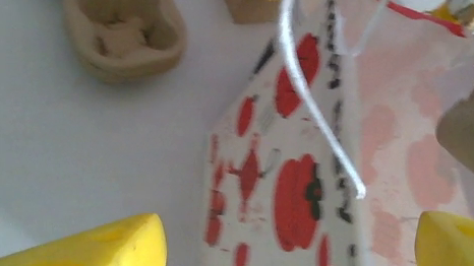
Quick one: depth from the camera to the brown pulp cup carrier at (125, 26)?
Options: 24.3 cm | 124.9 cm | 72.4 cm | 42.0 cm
42.0 cm
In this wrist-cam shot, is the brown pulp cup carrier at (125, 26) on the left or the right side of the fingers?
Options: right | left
left
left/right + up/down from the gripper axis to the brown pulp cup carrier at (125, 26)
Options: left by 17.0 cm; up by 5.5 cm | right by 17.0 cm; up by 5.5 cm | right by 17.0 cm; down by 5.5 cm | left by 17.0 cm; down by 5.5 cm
left by 17.0 cm; down by 5.5 cm
